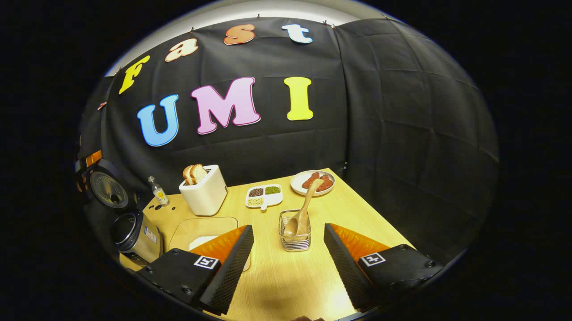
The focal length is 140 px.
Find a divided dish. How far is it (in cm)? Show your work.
Location: (265, 195)
Edges: (245, 200), (283, 195)
Apparent span = √((283 - 245)² + (200 - 195)²) = 38 px
Actual span ≈ 16.0 cm
Distance from the camera = focal length × actual span / apparent span = 140 × 16.0 / 38 = 58.9 cm
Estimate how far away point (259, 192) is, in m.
0.611
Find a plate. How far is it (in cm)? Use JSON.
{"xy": [297, 183], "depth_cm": 64.8}
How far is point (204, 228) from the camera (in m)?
0.342
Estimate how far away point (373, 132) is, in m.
0.747
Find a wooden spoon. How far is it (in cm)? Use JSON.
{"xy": [302, 210], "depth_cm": 32.8}
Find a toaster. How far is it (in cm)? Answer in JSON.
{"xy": [204, 194], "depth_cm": 45.1}
